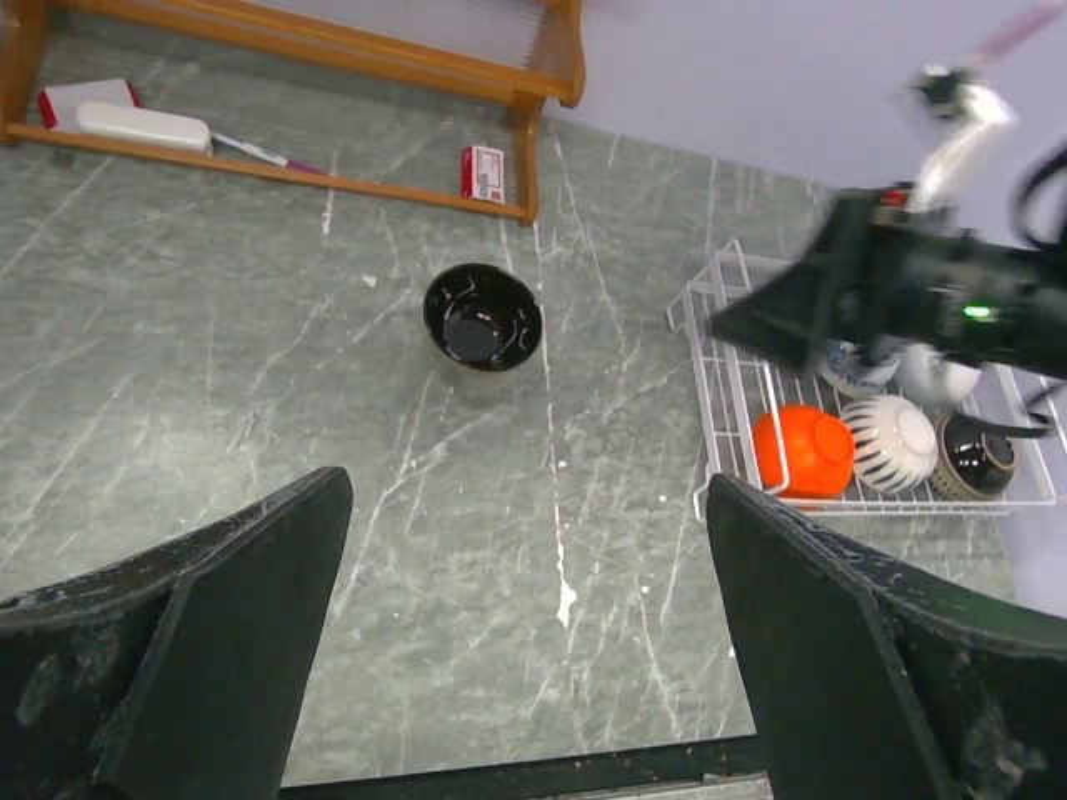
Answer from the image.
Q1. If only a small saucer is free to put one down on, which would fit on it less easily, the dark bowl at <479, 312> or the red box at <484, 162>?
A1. The dark bowl.

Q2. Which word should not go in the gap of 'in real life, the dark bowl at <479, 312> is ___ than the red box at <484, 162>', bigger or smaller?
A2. Smaller.

